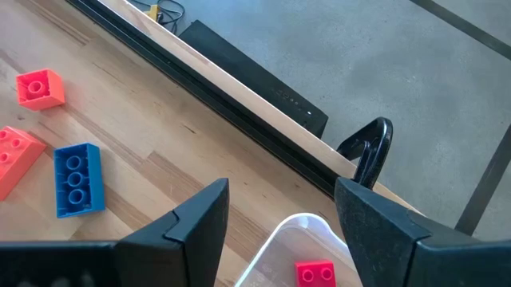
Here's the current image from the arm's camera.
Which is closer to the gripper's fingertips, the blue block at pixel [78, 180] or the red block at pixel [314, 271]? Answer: the red block
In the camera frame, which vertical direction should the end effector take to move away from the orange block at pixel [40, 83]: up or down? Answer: down
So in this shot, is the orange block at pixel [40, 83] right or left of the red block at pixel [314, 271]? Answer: left
